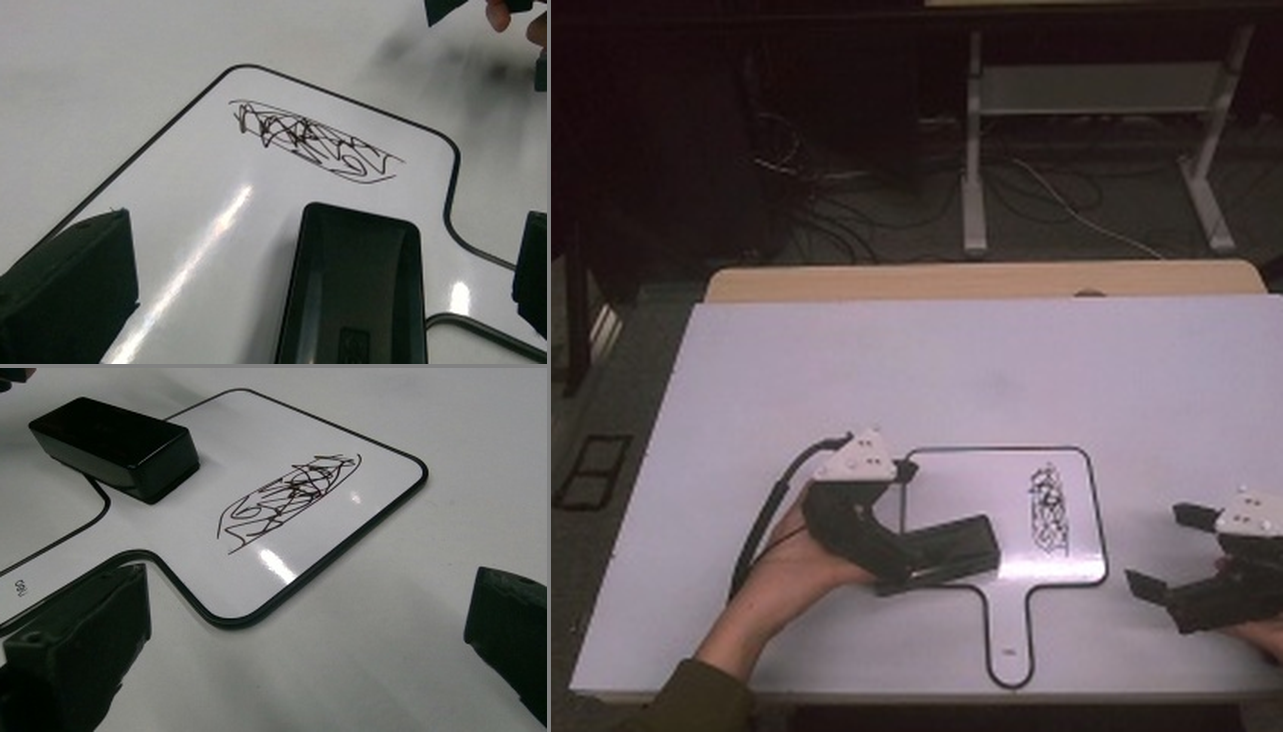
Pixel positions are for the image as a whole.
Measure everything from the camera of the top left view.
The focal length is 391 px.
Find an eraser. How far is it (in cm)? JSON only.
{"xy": [353, 314], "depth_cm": 13.1}
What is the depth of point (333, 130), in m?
0.239
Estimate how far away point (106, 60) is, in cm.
26.4
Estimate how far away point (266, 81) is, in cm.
26.3
